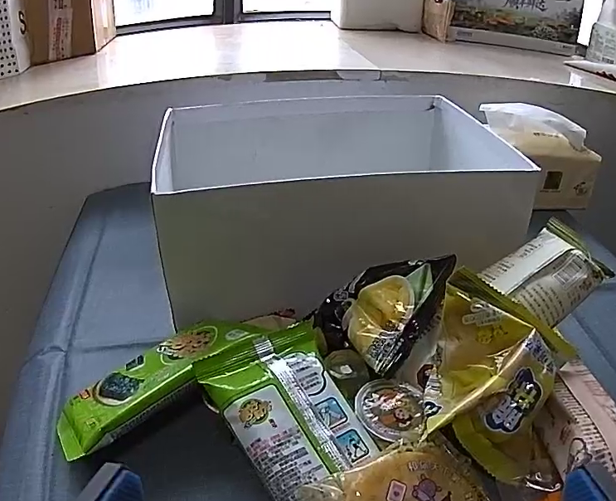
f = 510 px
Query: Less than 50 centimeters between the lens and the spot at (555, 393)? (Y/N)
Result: Y.
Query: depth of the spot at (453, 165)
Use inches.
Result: 20.2 inches.
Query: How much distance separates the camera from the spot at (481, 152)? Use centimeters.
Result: 45.2 centimeters.
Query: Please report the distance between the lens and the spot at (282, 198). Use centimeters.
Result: 33.6 centimeters.
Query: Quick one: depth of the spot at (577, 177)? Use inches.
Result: 21.5 inches.
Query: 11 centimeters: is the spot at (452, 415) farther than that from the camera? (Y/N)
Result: Y.
